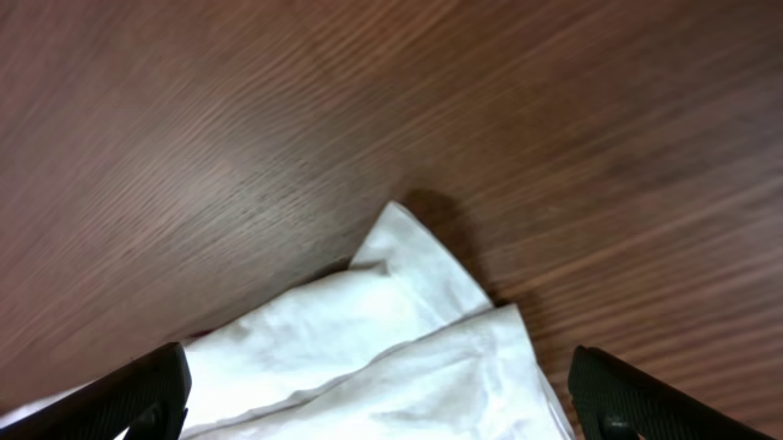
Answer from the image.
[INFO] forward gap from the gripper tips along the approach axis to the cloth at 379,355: 9 cm.
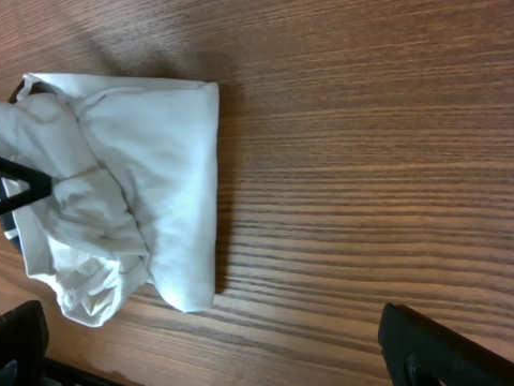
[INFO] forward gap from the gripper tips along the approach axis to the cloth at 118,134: 16 cm.
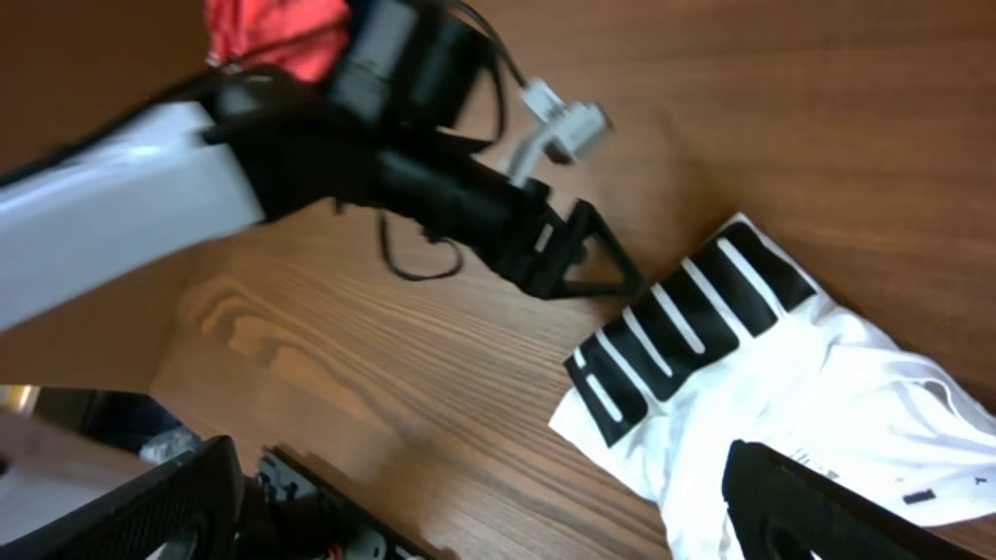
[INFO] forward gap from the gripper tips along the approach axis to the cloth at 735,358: 23 cm.
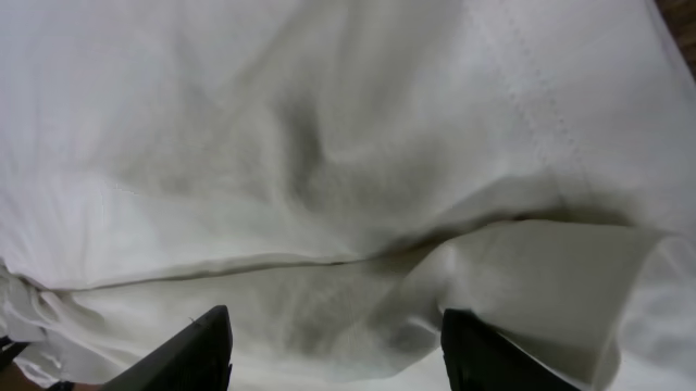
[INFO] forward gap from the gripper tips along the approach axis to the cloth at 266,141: 4 cm.
